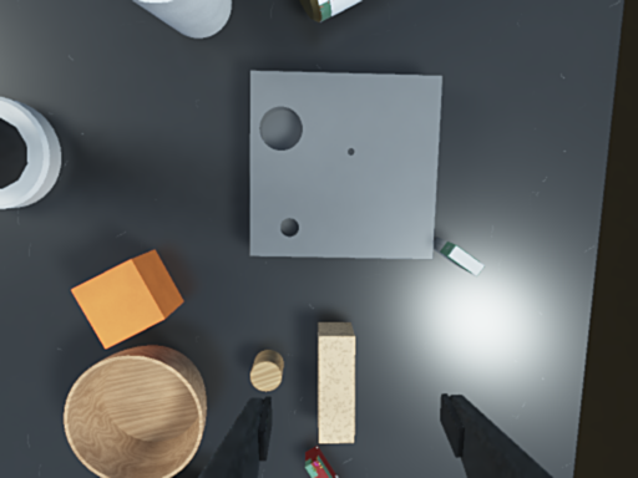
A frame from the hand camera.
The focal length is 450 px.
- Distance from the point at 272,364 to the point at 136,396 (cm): 13.2 cm
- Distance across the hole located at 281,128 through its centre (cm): 3.4 cm
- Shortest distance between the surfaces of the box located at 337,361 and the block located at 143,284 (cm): 12.0 cm
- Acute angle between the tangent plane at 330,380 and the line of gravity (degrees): 90°
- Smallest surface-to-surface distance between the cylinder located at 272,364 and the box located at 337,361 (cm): 3.1 cm
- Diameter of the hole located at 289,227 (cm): 1.5 cm
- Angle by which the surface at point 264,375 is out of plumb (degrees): 90°
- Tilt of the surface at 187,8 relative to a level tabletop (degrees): 83°
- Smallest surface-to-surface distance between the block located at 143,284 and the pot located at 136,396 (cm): 0.9 cm
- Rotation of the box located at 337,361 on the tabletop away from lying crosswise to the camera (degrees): 90°
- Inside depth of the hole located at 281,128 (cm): 1.8 cm
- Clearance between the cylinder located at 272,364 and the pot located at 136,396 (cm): 4.1 cm
